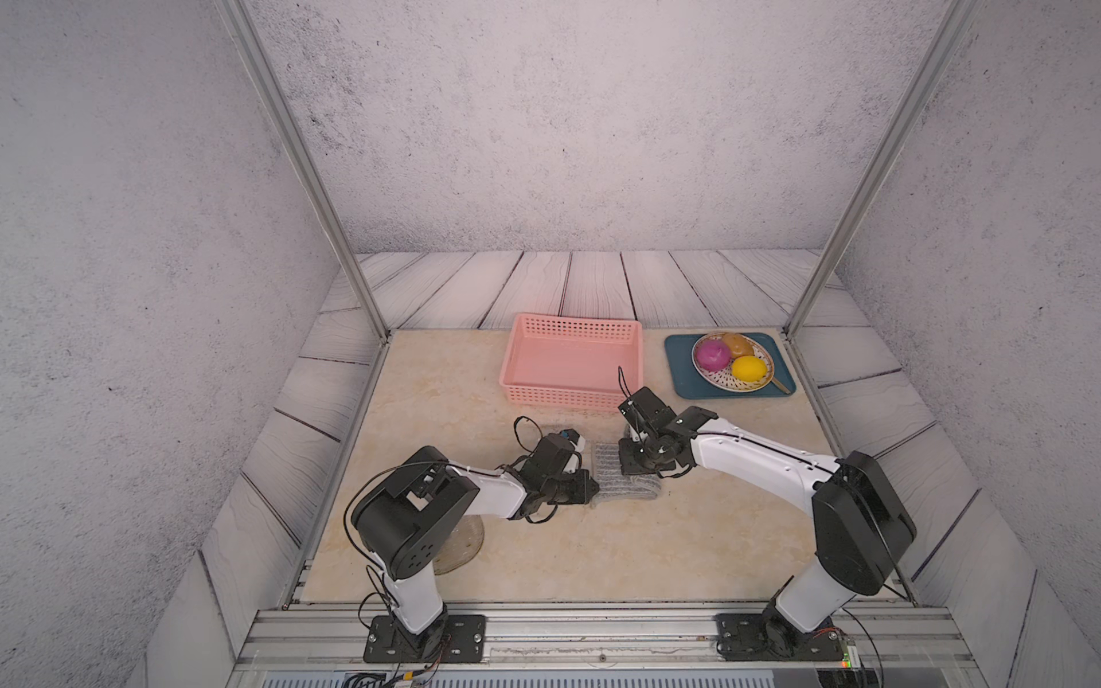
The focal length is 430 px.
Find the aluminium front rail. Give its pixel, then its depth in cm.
(644, 639), 75.7 cm
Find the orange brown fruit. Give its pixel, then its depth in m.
(737, 344), 1.118 m
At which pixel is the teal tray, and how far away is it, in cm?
(678, 348), 117.7 cm
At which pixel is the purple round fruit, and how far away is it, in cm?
(711, 354), 108.9 cm
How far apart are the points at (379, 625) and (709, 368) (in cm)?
89.4
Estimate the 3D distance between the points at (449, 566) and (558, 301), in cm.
69.9
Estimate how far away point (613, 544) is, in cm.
85.5
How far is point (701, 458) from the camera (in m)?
0.61
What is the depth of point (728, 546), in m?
0.85
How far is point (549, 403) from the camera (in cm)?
105.0
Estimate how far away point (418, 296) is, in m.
1.19
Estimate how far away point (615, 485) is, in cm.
90.5
